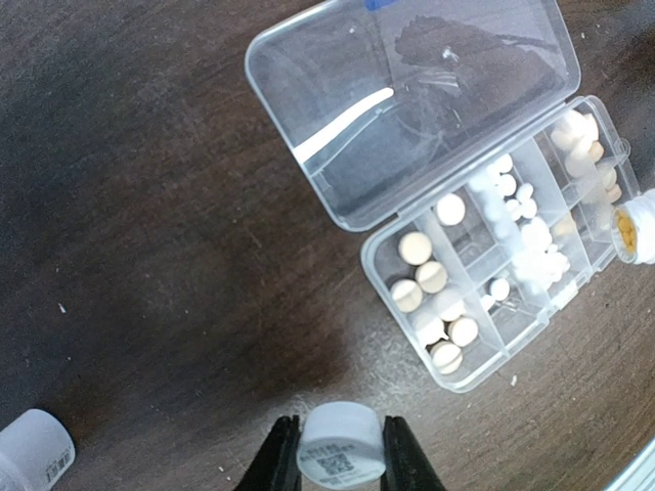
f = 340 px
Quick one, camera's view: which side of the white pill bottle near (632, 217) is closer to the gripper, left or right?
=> left
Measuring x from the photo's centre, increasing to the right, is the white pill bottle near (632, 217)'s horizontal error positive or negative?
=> positive
